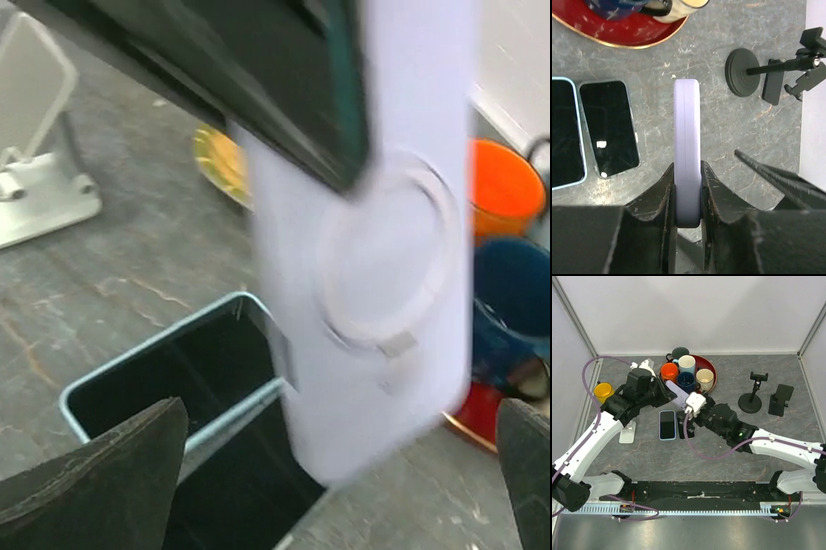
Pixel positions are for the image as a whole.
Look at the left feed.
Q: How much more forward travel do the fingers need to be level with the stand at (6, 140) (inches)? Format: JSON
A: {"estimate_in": 9.1}
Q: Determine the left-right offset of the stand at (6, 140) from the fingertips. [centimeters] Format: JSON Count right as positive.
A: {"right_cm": -20.7}
